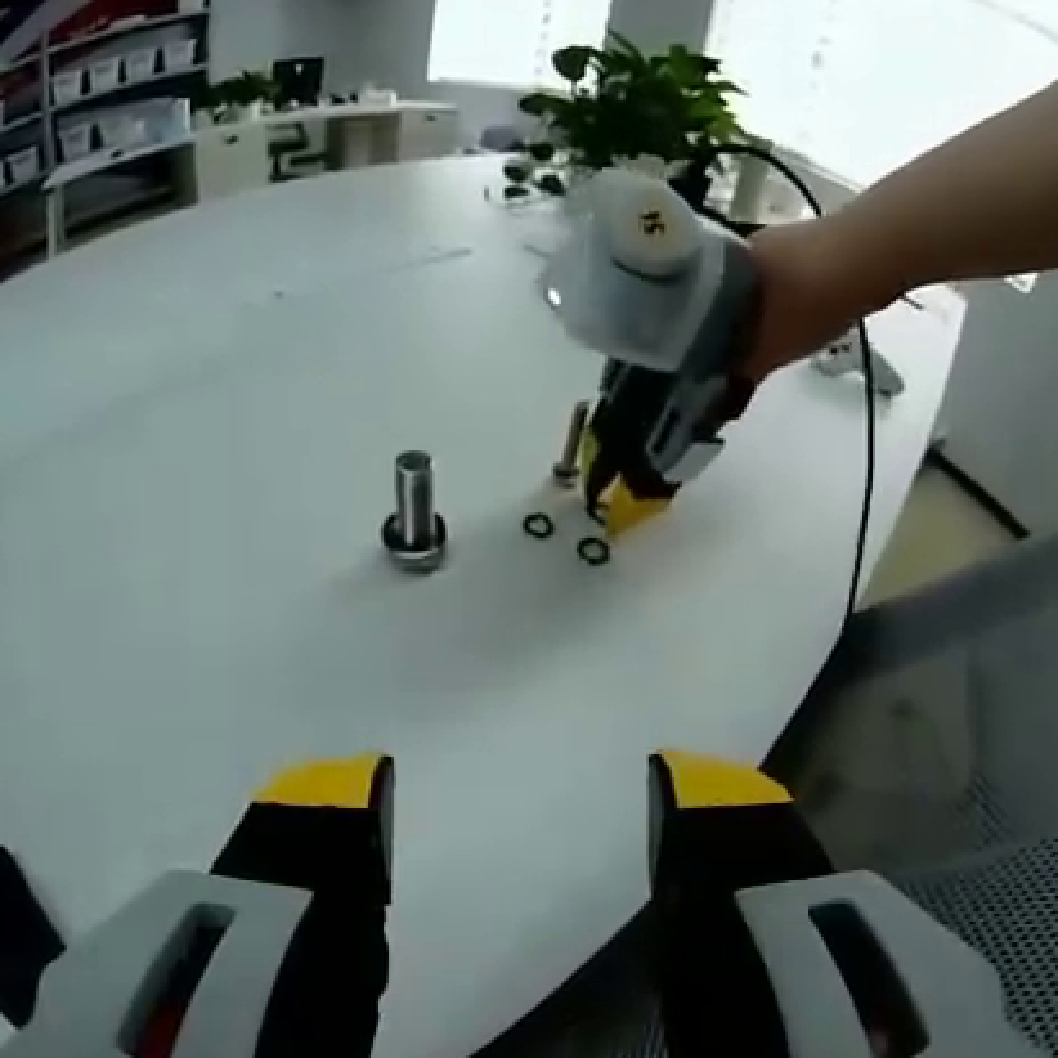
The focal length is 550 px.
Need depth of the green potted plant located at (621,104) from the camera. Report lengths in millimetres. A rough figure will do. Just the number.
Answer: 729
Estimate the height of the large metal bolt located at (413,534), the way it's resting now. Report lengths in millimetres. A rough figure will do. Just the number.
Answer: 67
